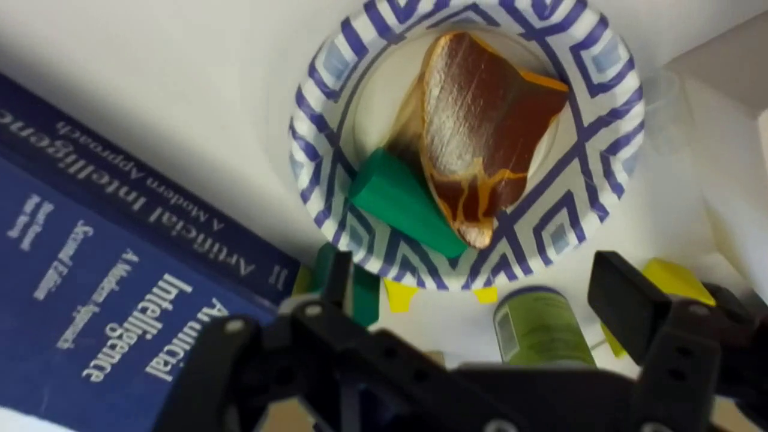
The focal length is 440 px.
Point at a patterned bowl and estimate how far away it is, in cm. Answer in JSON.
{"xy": [579, 177], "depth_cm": 21.5}
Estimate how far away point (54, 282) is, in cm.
21.3
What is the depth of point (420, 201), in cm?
20.7
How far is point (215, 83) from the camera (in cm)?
20.6
